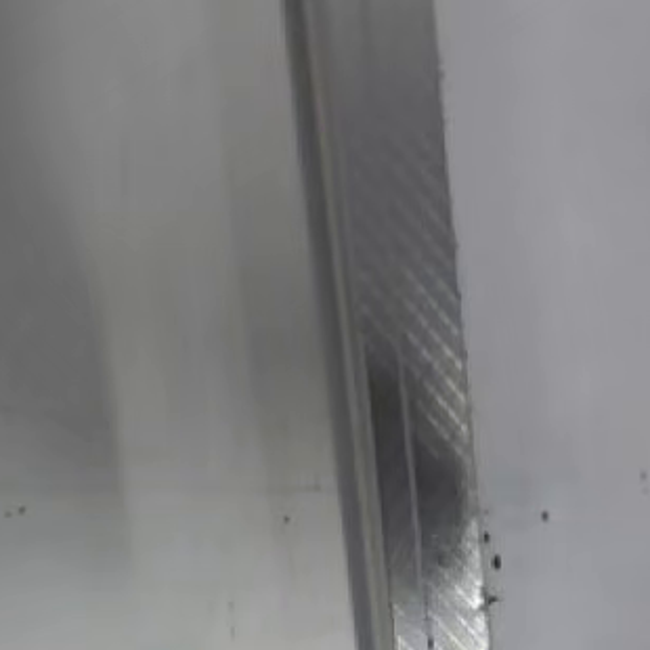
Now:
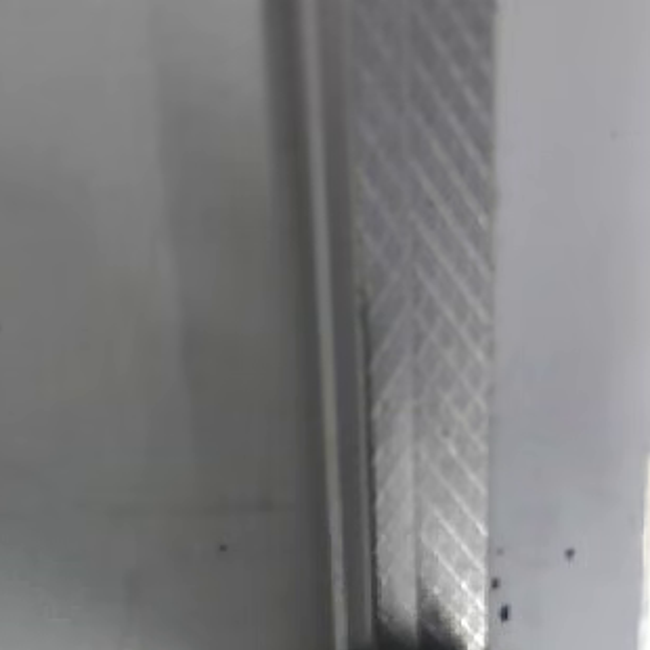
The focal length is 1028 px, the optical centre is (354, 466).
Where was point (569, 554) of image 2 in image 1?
[544, 516]
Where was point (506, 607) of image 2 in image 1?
[497, 557]
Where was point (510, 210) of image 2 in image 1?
[475, 263]
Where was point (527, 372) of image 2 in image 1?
[498, 377]
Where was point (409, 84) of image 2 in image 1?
[392, 180]
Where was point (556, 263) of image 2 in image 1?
[513, 299]
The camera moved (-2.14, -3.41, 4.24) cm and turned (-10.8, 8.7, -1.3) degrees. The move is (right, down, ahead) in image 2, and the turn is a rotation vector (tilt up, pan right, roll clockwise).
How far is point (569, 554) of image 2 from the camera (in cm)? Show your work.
Same point in image 1: (544, 516)
Lens distortion: small
Corrected for the turn = (544, 516) rotated by (10.8, -8.7, 1.3) degrees = (387, 324)
Parallax in y = 324 - 554 = -230 px
Pixels from centre = 324 - 466 = -142 px
Depth = (focal length * move down - pixels from centre * move ahead) / parallax = (1028 * (-3.41) - (-142) * 4.24) / (-230) = (-3505.48 - (-602.08)) / (-230) = -2903.4 / (-230) = 12.6 cm
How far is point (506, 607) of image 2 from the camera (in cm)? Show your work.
Same point in image 1: (497, 557)
Lens distortion: small
Corrected for the turn = (497, 557) rotated by (10.8, -8.7, 1.3) degrees = (340, 364)
Parallax in y = 364 - 607 = -243 px
Pixels from centre = 364 - 466 = -102 px
Depth = (focal length * move down - pixels from centre * move ahead) / parallax = (1028 * (-3.41) - (-102) * 4.24) / (-243) = (-3505.48 - (-432.48)) / (-243) = -3073 / (-243) = 12.6 cm
